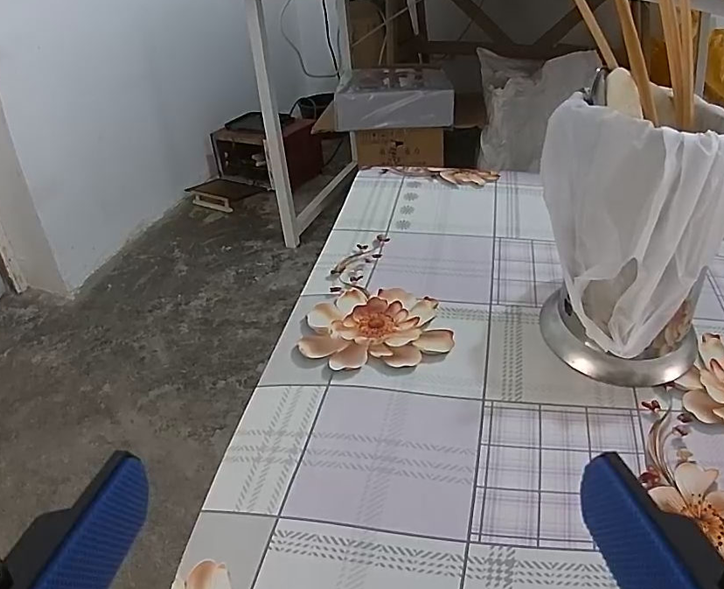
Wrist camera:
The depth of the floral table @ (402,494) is 0.26 m.
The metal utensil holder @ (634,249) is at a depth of 0.25 m.
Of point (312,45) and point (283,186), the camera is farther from point (312,45).
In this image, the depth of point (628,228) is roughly 0.25 m.
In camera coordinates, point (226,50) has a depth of 1.83 m.
